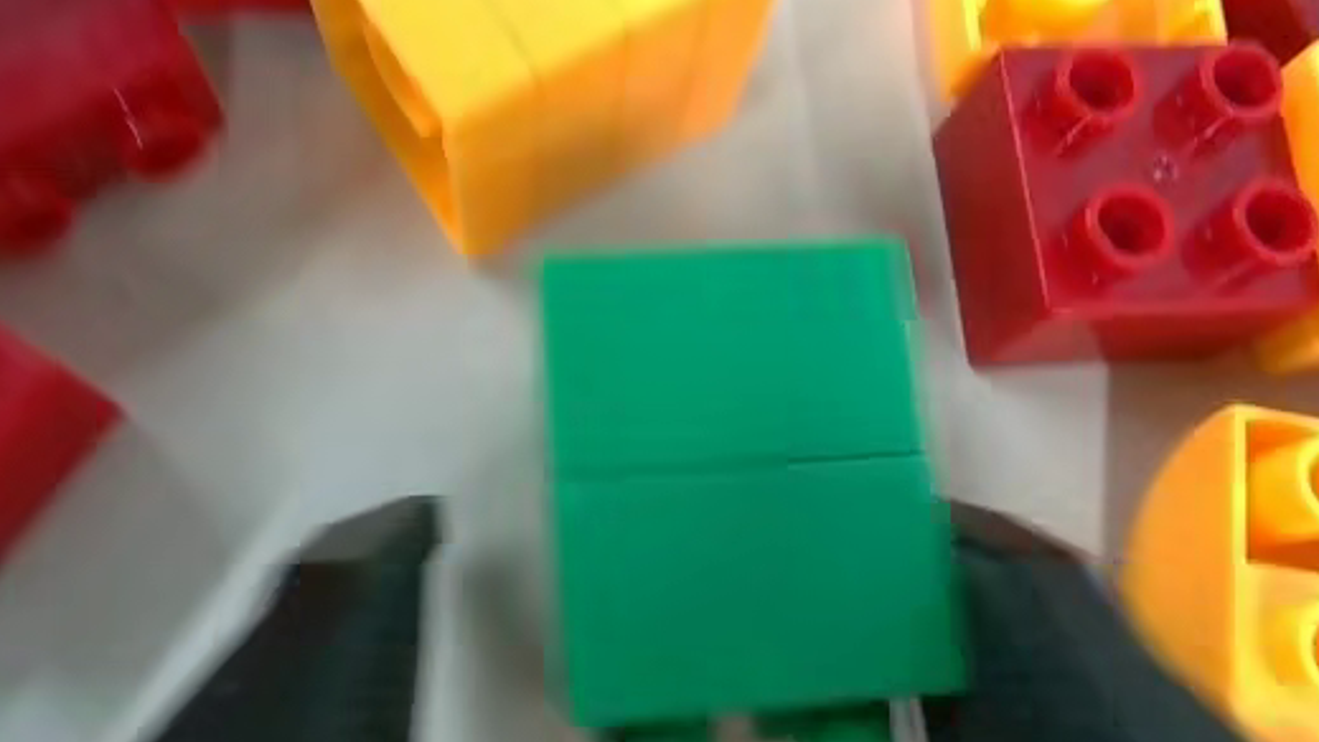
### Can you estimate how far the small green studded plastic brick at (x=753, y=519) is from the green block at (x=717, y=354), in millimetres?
about 15 millimetres

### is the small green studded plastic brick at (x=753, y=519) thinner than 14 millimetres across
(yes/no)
no

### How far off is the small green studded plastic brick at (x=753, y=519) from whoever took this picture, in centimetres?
about 8.2 centimetres

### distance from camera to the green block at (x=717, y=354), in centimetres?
about 8.7 centimetres

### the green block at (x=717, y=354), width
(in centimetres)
about 1.9 centimetres

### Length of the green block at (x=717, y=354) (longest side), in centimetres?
about 3.2 centimetres

